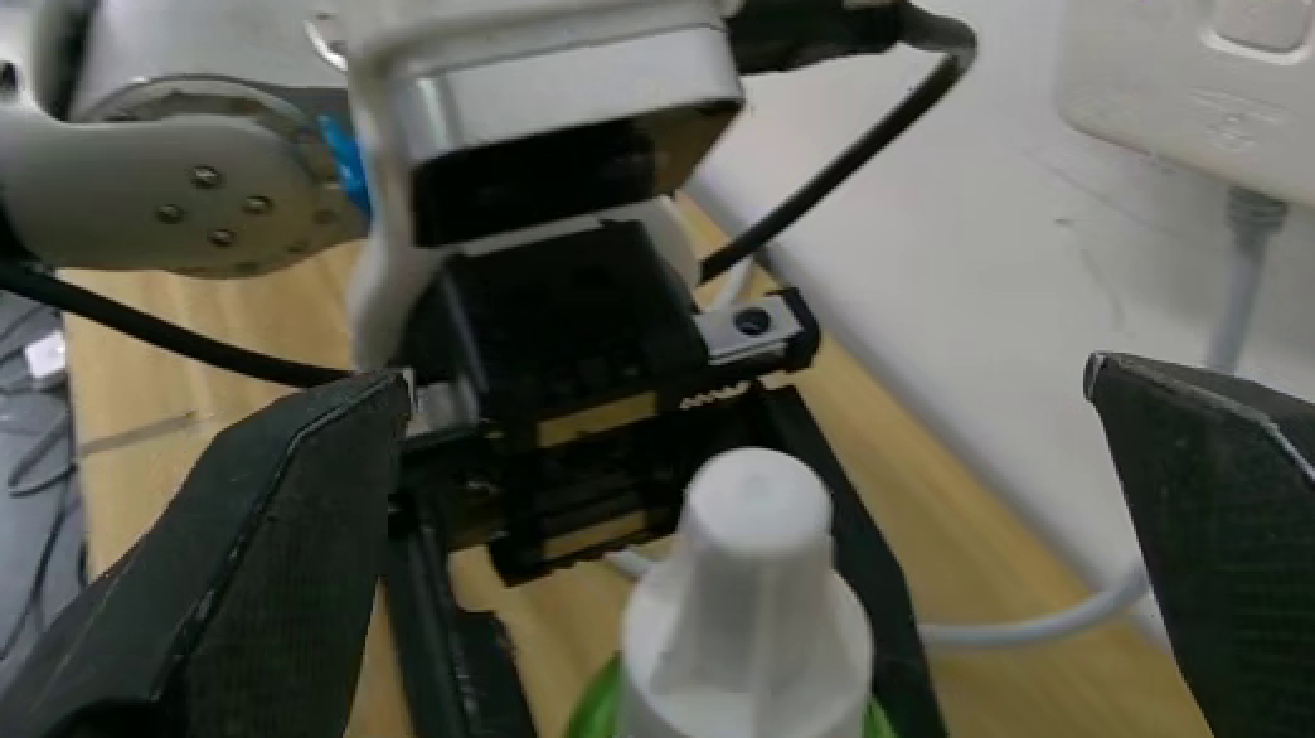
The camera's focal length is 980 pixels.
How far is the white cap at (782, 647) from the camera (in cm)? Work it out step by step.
Actual size ≈ 2.7 cm
Edges: (626, 637), (870, 654)
Size in pixels = √((870 − 626)² + (654 − 637)²) = 245 px
Depth = focal length × actual size / size in pixels = 980 × 2.7 / 245 = 10.8 cm
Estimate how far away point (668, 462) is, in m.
0.167
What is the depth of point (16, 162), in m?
0.185
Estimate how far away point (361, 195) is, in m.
0.199
